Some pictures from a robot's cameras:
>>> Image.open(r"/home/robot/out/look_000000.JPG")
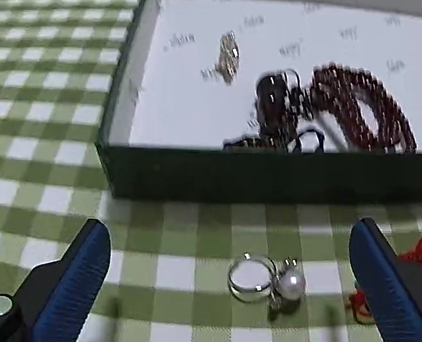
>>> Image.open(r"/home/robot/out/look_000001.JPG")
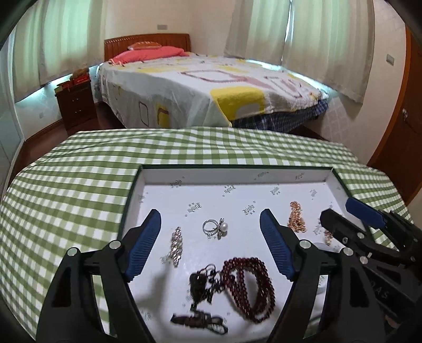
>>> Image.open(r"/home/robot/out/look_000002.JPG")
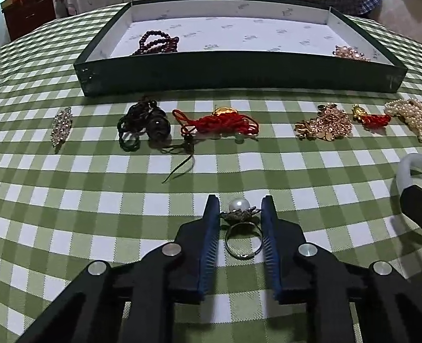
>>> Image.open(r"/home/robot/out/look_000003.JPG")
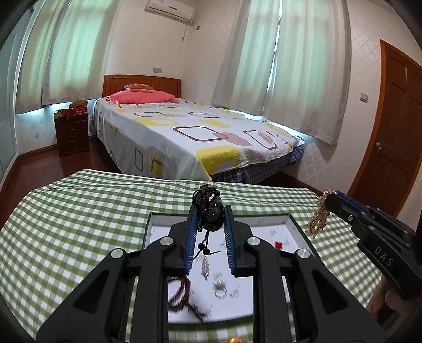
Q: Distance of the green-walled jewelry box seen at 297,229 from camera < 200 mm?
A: no
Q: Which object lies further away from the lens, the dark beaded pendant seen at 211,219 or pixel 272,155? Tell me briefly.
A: My answer is pixel 272,155.
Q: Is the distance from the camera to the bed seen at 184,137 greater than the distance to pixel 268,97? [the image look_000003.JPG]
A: no
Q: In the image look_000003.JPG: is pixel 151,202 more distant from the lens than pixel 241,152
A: no
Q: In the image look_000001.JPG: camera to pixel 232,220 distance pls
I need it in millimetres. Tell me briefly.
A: Somewhere near 195 mm.
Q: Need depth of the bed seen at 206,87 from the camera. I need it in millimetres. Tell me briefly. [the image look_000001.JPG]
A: I'd estimate 401 mm.
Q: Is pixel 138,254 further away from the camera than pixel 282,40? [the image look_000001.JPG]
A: no
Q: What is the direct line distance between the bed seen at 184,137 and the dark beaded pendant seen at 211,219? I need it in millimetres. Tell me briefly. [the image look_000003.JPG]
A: My estimate is 575 mm.
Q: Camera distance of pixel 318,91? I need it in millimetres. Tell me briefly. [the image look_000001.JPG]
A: Somewhere near 1074 mm.
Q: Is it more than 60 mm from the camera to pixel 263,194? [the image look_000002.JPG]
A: yes
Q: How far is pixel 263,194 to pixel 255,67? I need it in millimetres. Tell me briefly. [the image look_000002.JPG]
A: Looks like 109 mm.
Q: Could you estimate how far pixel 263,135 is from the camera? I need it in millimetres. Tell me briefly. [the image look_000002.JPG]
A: It's roughly 168 mm from the lens.
